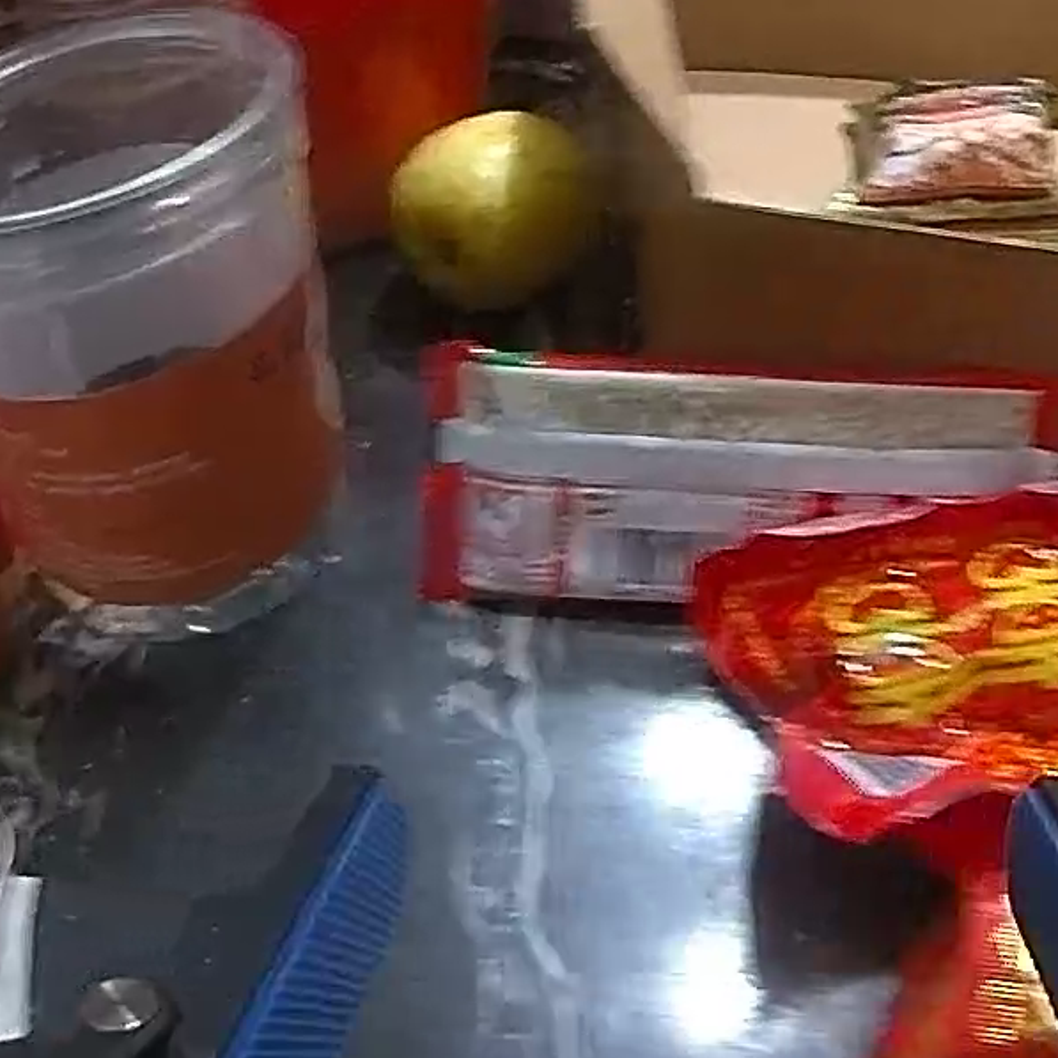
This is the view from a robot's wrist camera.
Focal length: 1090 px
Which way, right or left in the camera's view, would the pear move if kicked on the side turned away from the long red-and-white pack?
Right
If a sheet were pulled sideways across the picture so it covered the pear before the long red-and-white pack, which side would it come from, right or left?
Left
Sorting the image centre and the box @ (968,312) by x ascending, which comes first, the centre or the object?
The centre
